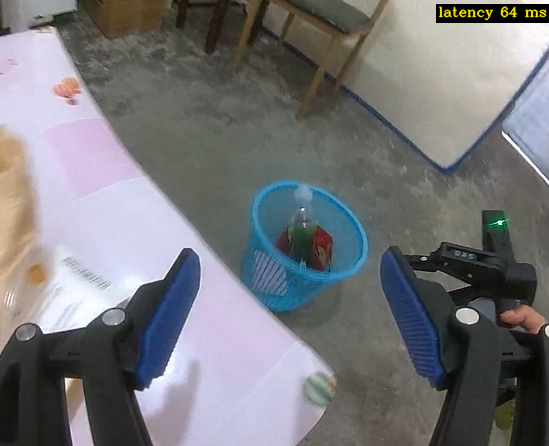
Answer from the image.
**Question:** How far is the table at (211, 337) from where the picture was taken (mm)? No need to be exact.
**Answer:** 225 mm

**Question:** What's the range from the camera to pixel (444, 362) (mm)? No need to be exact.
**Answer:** 65 mm

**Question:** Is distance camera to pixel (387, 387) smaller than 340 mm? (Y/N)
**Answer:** N

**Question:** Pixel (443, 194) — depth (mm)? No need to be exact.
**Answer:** 1244 mm

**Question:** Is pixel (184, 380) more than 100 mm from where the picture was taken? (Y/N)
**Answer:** Y

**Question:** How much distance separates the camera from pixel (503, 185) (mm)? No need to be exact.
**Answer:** 1535 mm

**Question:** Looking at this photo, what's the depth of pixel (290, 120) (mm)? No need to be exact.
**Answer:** 1173 mm

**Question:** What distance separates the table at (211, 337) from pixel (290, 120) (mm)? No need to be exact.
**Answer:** 1062 mm

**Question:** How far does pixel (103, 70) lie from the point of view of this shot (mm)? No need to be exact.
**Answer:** 990 mm

